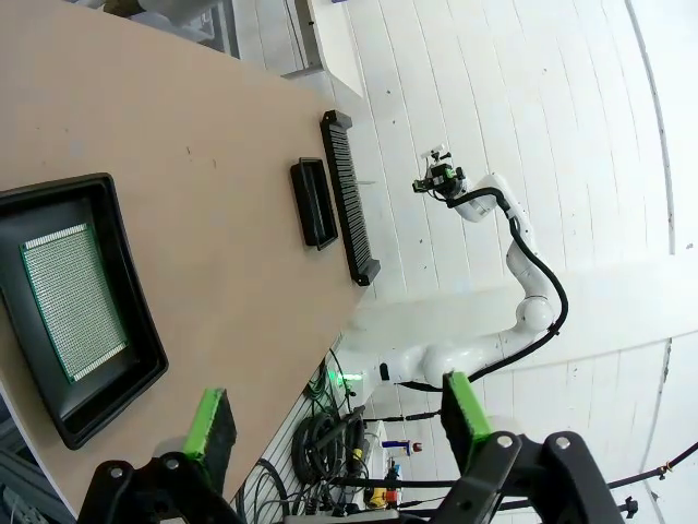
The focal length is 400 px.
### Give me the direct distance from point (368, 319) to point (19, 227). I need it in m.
2.18

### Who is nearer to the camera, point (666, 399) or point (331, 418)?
point (331, 418)

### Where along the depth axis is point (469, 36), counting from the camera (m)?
1.85

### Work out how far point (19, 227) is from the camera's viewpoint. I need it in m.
0.22

